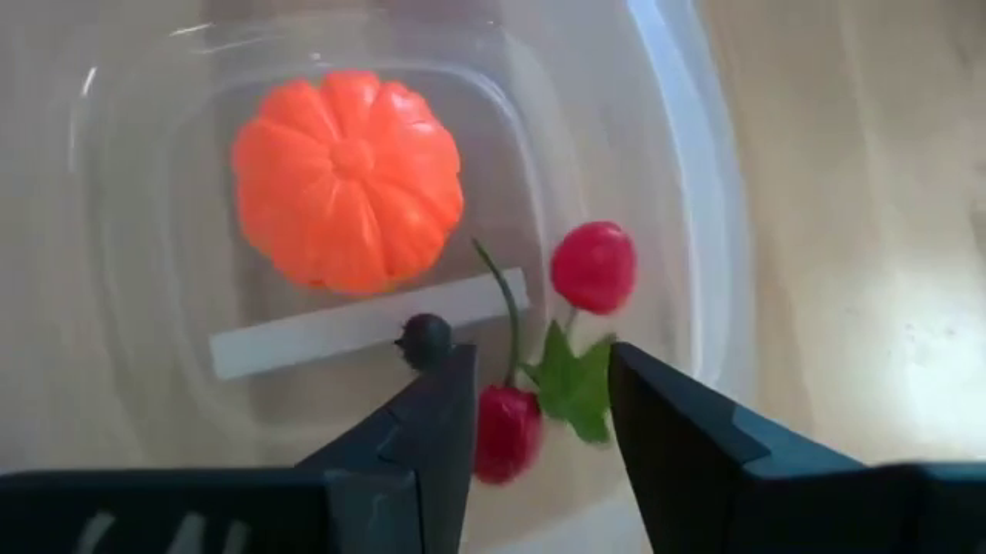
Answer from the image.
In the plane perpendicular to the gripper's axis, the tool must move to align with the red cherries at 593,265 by seventeen millimetres to the right and seven millimetres up.
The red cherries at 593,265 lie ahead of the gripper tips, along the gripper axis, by forty-eight millimetres.
